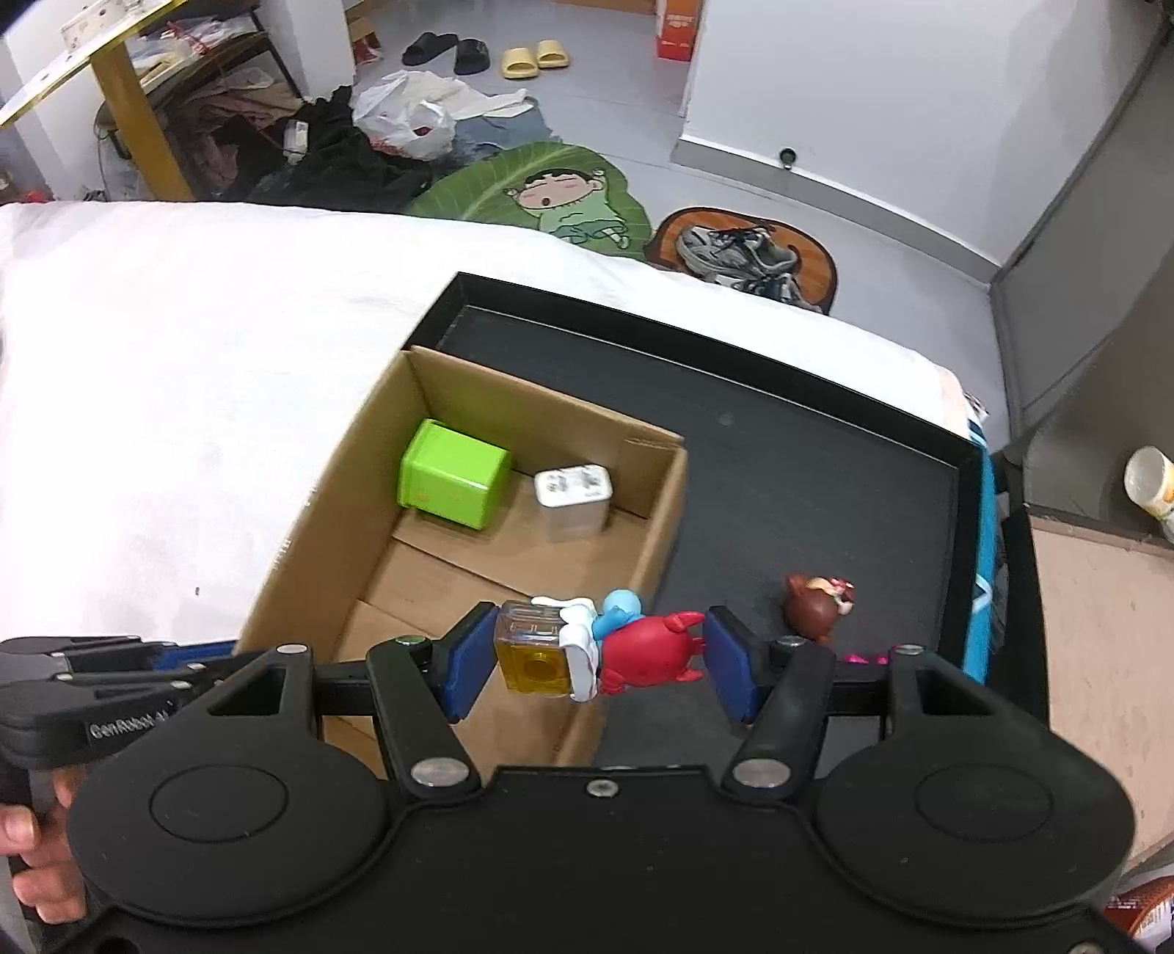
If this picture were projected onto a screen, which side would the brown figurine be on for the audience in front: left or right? right
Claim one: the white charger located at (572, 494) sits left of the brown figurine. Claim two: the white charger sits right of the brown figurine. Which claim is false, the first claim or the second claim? the second claim
